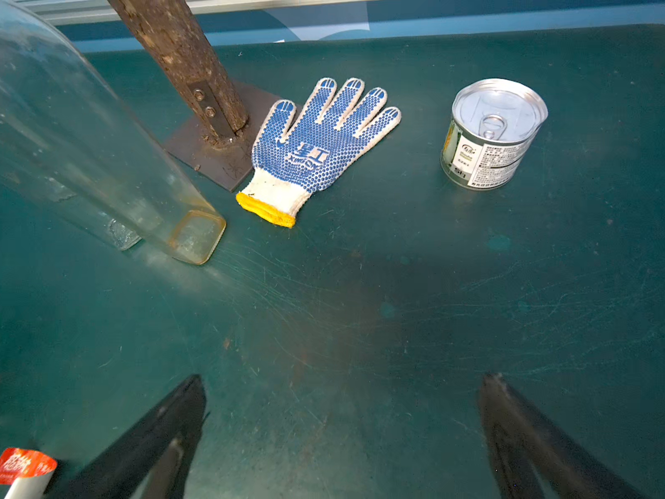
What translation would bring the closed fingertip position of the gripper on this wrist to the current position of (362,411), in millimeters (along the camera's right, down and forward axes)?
(21, 68, 119)

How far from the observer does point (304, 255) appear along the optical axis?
279 millimetres

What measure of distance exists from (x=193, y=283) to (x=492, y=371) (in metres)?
0.274

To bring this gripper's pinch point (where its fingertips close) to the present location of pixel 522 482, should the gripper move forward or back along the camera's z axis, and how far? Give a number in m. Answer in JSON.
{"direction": "back", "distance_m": 0.017}

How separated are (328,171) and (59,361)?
1.003ft

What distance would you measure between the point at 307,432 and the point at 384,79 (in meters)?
0.393

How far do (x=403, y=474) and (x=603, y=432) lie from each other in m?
0.137

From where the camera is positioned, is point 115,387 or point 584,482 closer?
point 584,482

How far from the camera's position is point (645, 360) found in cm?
20.7

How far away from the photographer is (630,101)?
30.9cm

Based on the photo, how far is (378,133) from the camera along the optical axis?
32.3 cm

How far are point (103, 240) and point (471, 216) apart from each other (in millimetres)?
391

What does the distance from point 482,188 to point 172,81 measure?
33.3 centimetres

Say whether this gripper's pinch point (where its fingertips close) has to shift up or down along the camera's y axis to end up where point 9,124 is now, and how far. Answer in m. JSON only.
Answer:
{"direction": "up", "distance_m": 0.103}

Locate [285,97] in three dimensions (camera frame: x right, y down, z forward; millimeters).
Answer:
(-66, -201, 385)

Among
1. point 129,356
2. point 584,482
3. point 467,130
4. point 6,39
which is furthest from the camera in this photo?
point 129,356

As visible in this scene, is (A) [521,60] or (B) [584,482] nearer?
(B) [584,482]

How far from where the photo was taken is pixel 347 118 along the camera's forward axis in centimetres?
34.0

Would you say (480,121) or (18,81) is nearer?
(18,81)

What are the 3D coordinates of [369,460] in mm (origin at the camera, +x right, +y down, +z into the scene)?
(26, 138, 204)

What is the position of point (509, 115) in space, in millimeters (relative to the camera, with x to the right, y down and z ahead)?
(157, -111, 241)

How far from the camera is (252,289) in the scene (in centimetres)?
27.1

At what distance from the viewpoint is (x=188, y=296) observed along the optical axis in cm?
27.7

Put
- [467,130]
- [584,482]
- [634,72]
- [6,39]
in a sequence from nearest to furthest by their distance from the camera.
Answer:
[584,482]
[6,39]
[467,130]
[634,72]

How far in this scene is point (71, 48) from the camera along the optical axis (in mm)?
144

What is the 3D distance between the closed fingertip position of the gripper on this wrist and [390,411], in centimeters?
14.1

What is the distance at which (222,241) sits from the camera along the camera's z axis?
0.980 feet
